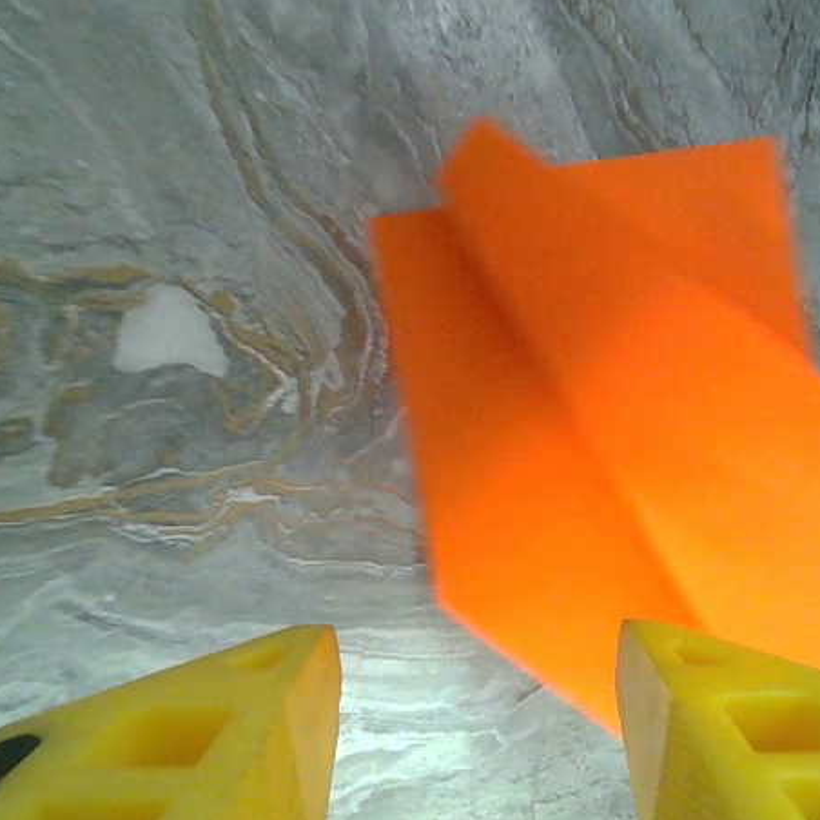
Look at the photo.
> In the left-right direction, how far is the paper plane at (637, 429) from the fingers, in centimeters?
right: 3.6 cm
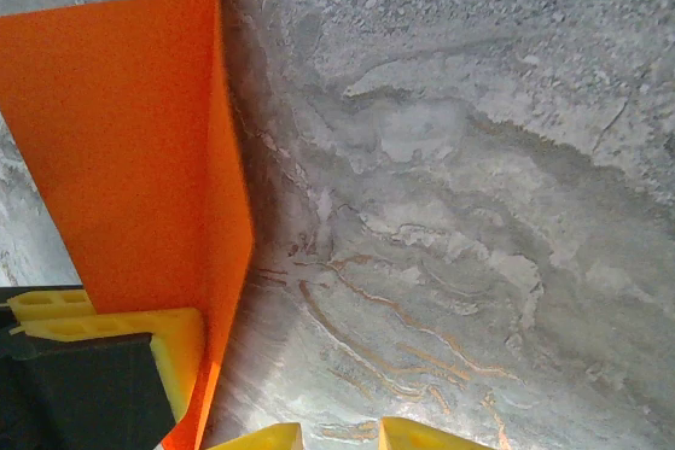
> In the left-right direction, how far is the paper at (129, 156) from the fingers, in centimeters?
left: 6.9 cm
